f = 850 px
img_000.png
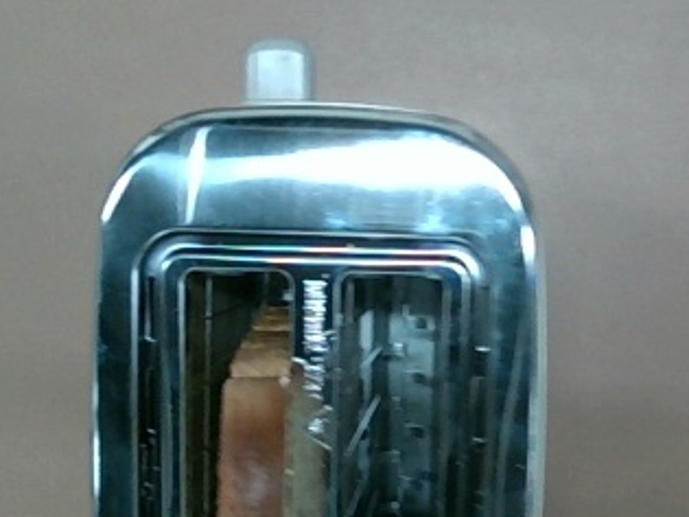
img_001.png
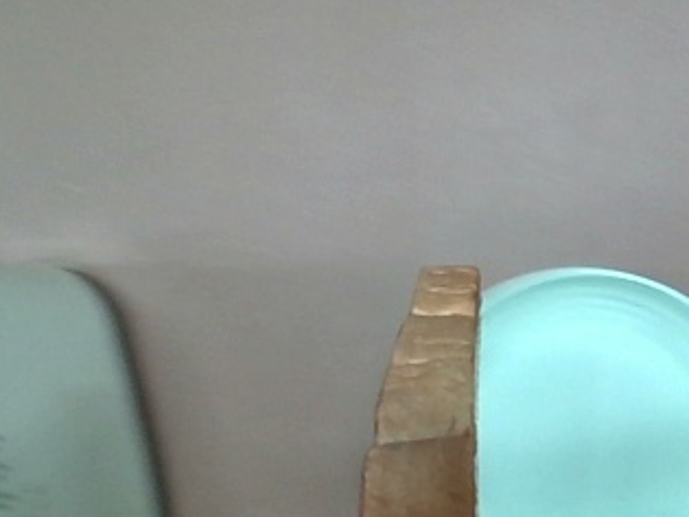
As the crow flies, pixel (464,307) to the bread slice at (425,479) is 59 millimetres.
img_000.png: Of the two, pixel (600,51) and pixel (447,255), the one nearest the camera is pixel (447,255).
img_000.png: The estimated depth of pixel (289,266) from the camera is 287 millimetres.
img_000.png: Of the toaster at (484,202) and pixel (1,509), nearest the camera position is the toaster at (484,202).
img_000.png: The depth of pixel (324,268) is 286 millimetres.
